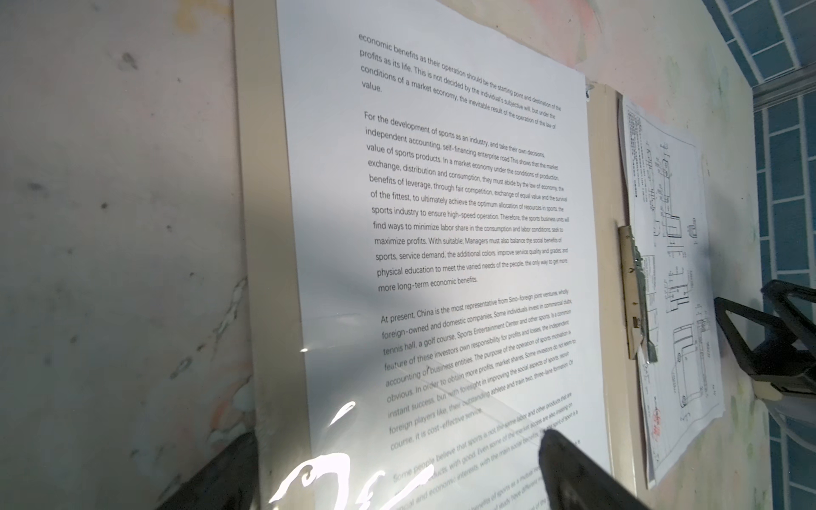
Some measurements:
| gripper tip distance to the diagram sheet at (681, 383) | 37.4 centimeters |
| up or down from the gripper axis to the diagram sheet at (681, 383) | down |
